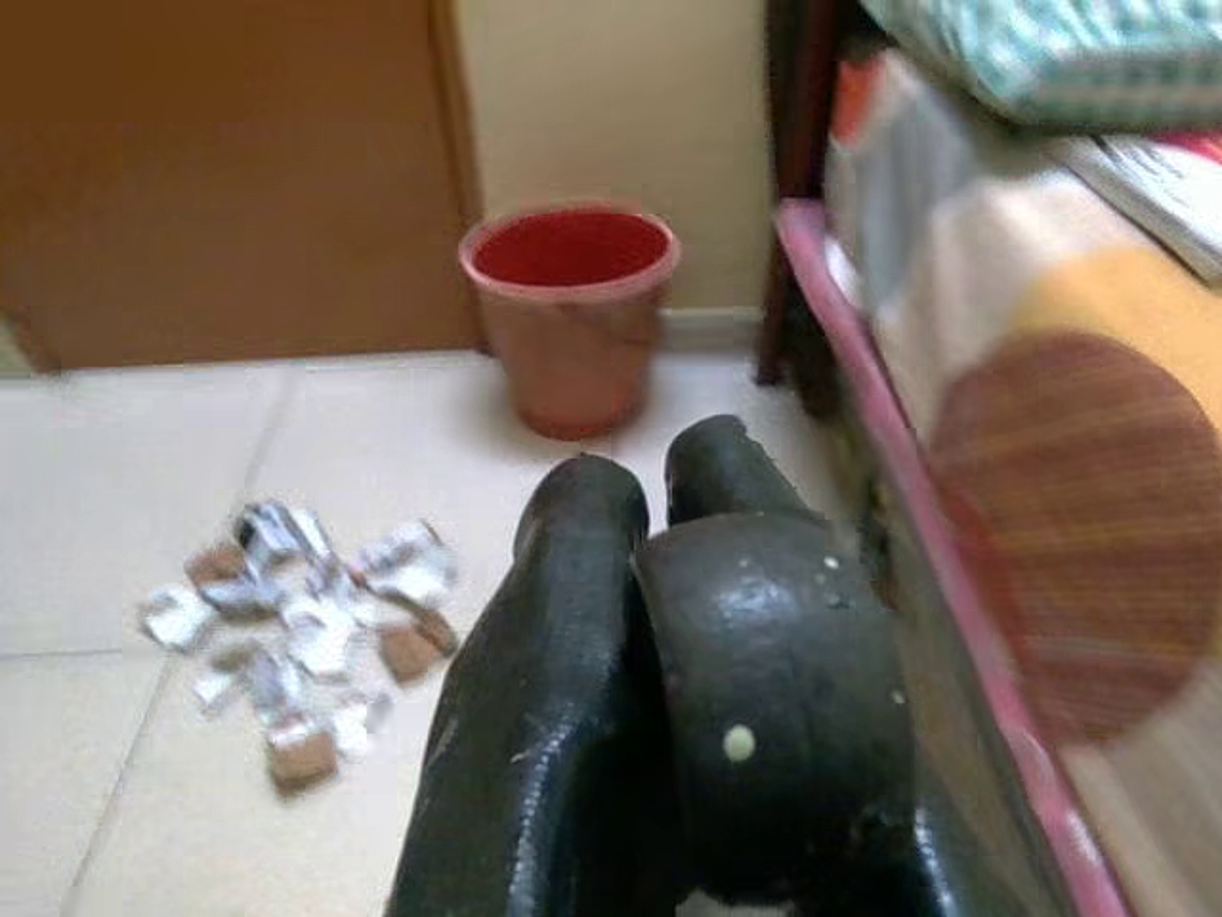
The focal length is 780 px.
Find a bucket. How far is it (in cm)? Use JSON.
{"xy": [569, 308], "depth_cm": 102.0}
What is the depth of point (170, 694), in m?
0.911
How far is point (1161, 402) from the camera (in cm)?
44.3
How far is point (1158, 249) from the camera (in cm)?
51.7
